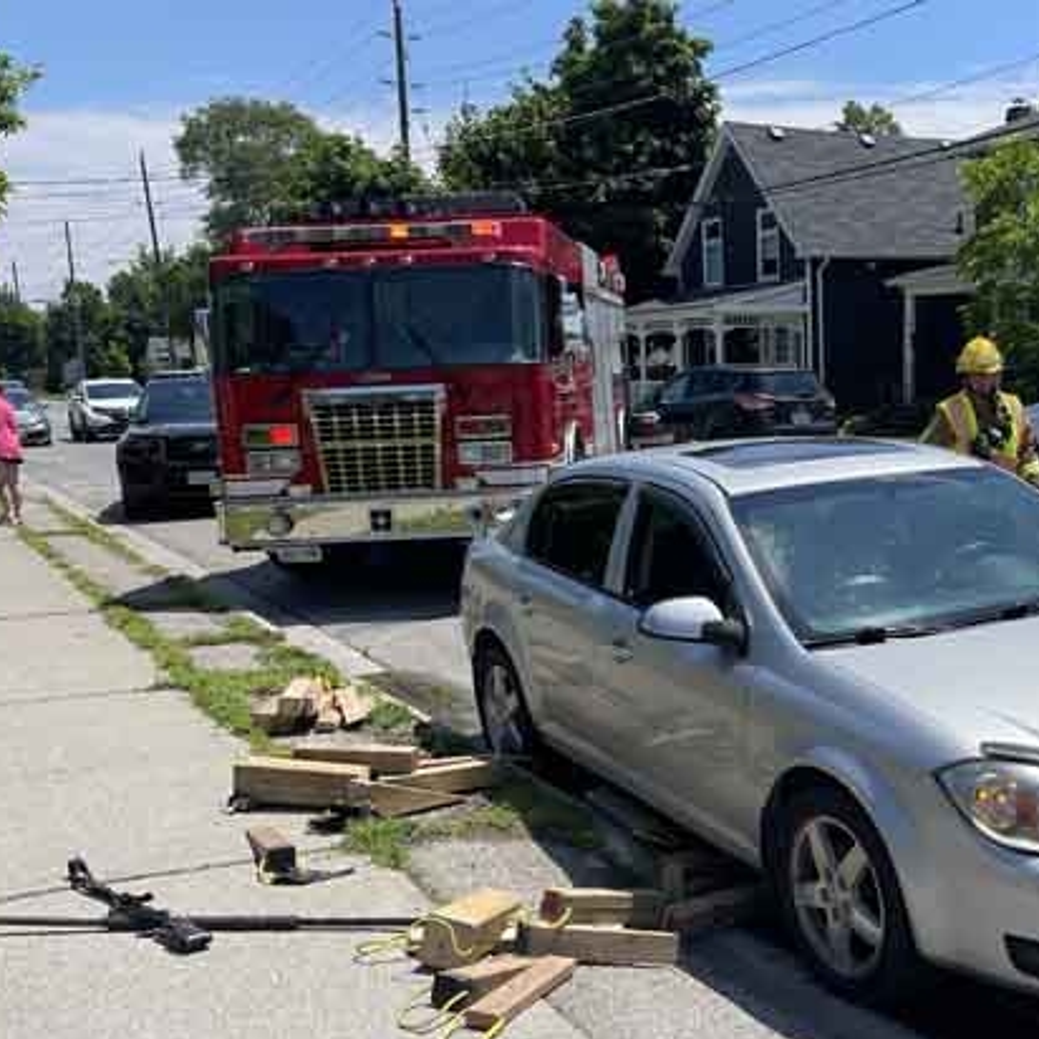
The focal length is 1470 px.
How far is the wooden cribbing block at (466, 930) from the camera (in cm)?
430.7
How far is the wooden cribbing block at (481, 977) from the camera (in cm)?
409.8
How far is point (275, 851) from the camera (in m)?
5.133
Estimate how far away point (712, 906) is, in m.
4.633
